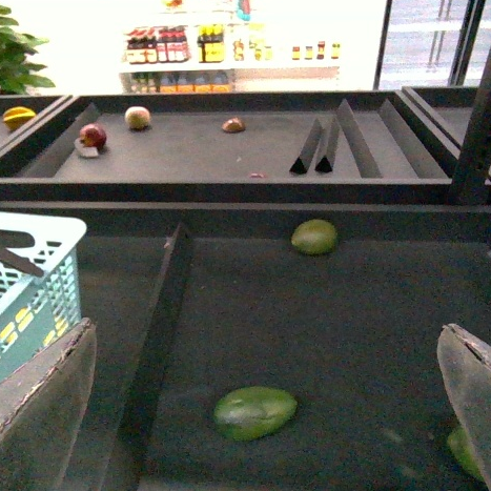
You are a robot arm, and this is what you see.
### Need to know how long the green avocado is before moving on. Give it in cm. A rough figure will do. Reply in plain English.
Approximately 10 cm.

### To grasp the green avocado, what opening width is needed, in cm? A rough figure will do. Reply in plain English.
My estimate is 6 cm.

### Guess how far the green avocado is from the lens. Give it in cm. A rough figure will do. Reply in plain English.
The green avocado sits about 50 cm away.

